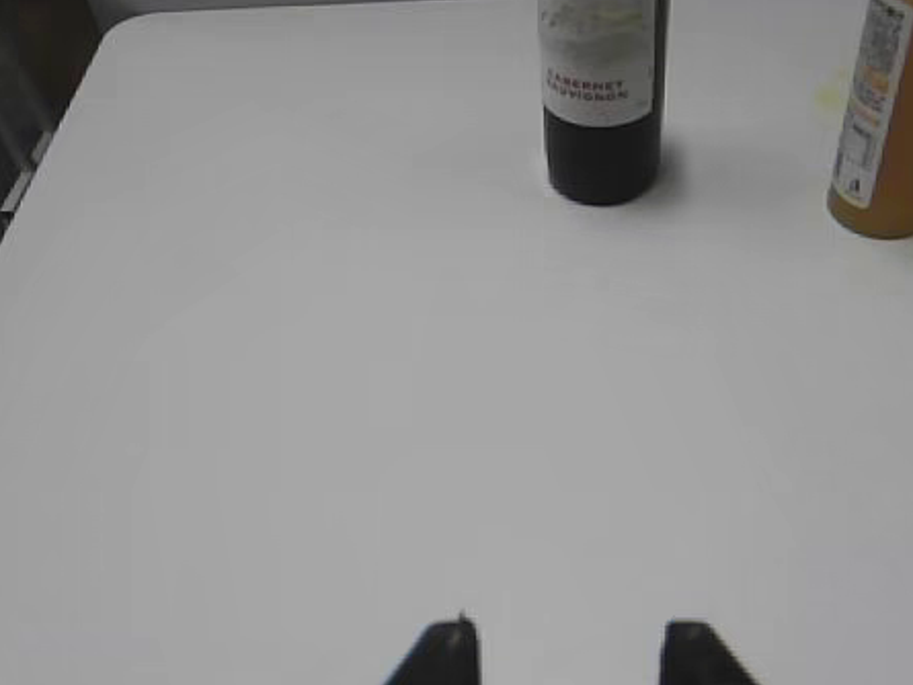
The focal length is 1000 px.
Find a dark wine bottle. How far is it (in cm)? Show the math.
Pixel: (600, 13)
Opposite edges: (542, 86), (663, 86)
Size in pixels = 663 - 542 = 121 px
Real size ≈ 5.7 cm
Distance from the camera = focal length × real size / size in pixels = 1000 × 5.7 / 121 = 47.1 cm
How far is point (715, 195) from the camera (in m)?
0.53
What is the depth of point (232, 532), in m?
0.41
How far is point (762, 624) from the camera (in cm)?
36.8
